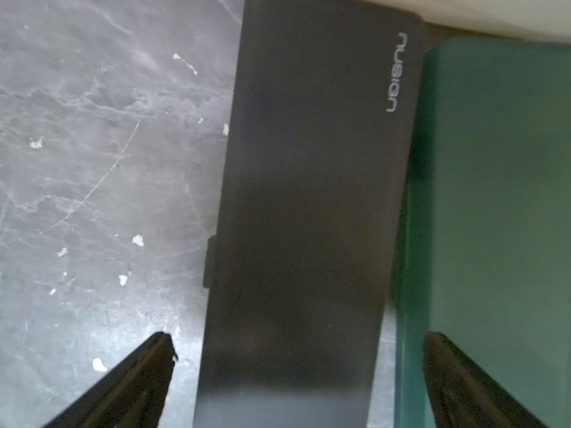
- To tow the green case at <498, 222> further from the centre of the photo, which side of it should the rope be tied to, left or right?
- Right
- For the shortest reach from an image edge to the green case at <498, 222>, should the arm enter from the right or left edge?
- Right
